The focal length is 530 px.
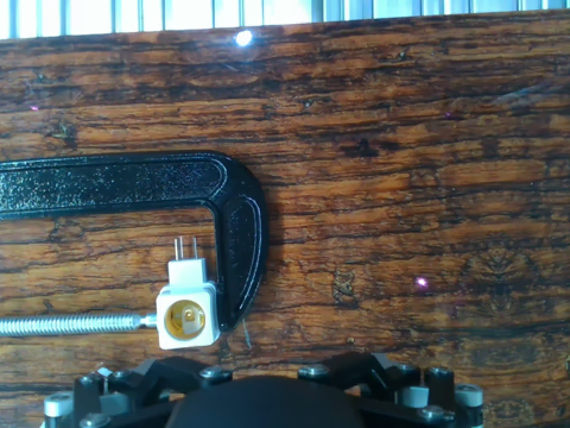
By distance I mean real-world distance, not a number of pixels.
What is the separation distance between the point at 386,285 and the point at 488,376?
0.355 feet

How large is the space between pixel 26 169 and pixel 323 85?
0.239 m

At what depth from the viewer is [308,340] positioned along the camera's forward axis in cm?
42.8

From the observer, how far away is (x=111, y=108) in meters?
0.421

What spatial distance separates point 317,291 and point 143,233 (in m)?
0.146

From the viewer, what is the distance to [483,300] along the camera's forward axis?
0.432 meters

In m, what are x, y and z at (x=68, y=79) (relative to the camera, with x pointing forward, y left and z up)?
(0.420, 0.170, 0.106)

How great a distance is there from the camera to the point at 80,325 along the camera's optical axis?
1.313ft

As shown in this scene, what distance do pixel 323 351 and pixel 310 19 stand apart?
0.264 m

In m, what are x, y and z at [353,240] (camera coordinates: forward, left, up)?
(0.428, -0.054, -0.021)

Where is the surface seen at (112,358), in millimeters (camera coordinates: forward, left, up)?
(422, 136, -113)

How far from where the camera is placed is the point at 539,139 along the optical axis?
0.433 m

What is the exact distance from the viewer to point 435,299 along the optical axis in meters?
0.431

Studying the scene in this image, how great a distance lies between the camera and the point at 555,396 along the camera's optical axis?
0.434m

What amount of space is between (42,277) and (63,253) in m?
0.025

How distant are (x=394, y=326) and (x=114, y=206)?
0.239 meters

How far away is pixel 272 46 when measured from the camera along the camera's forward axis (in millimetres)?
425

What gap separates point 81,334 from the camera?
42.1cm
